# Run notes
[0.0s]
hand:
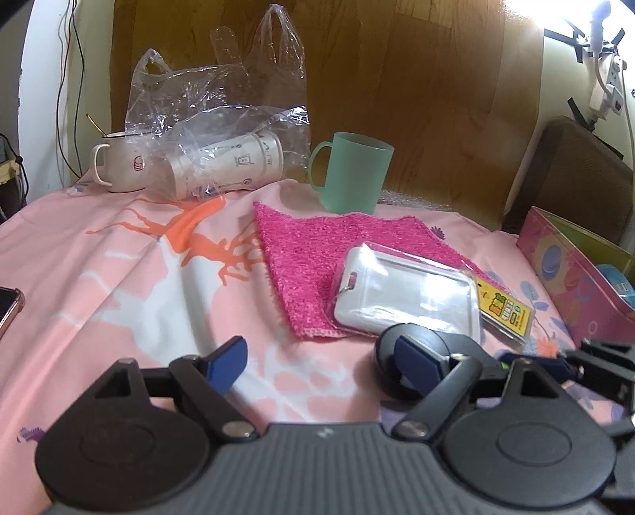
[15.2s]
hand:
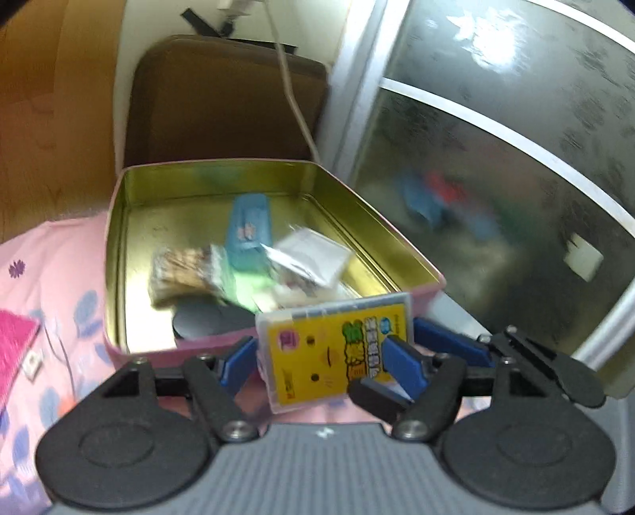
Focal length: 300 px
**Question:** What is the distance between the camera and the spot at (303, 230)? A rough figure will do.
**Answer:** Around 14 inches.

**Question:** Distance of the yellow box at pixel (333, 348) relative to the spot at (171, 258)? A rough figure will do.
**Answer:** Around 8 inches.

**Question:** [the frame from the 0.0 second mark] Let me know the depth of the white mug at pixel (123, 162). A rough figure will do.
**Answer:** Around 12 inches.

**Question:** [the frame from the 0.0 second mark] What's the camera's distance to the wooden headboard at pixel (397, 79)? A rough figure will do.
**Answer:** Around 14 inches.

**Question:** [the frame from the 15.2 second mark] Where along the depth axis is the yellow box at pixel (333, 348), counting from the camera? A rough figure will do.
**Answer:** Around 6 inches.

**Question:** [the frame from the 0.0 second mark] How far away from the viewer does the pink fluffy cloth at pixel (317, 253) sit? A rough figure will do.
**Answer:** Around 10 inches.

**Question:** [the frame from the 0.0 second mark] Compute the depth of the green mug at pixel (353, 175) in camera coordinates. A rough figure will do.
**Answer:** Around 14 inches.

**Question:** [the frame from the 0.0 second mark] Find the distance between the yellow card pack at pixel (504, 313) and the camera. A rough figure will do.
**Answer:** Around 8 inches.

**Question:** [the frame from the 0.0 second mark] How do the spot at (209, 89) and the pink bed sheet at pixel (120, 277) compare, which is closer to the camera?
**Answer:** The pink bed sheet at pixel (120, 277).

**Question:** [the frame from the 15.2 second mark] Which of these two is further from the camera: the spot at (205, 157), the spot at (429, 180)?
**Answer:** The spot at (429, 180).

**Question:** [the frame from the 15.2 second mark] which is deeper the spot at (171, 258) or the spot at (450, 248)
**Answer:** The spot at (450, 248).

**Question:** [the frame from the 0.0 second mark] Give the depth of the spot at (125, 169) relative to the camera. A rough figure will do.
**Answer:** Around 13 inches.

